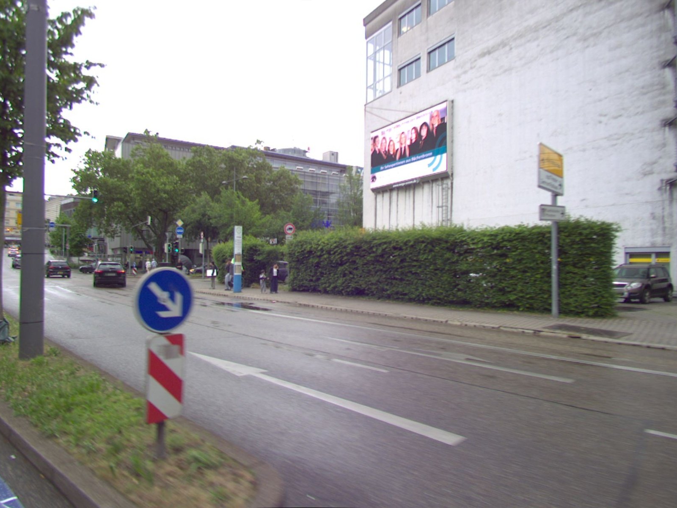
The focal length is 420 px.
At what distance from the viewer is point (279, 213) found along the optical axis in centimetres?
5101

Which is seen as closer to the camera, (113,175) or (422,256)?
(422,256)

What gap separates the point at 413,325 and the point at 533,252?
4767mm

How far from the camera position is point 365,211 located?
4198 cm

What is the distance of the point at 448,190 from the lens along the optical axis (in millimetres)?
33239

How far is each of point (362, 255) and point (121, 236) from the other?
60.4 meters

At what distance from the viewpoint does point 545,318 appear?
1302cm

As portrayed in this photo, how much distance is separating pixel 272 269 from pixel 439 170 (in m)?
17.9

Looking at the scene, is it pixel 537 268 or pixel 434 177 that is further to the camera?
pixel 434 177

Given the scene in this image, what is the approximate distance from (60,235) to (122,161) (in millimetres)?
29586

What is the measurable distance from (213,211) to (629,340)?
34711 mm

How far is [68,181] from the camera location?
4906 cm

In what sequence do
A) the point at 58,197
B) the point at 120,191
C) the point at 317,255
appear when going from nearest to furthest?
the point at 317,255 → the point at 58,197 → the point at 120,191

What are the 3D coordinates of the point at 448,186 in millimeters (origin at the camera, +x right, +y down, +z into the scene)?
(8440, -5088, 33276)

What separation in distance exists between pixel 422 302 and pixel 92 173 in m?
44.6

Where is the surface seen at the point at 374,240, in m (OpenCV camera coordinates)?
(1.48, -0.55, 17.68)

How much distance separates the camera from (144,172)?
1757 inches

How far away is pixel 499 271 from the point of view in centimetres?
1426

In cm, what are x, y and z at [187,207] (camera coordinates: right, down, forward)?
(-1769, -531, 4824)

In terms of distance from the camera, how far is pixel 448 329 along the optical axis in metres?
11.4

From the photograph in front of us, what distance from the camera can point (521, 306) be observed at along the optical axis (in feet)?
46.0

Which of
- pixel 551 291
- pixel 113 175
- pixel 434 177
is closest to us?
pixel 551 291

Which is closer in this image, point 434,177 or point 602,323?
point 602,323
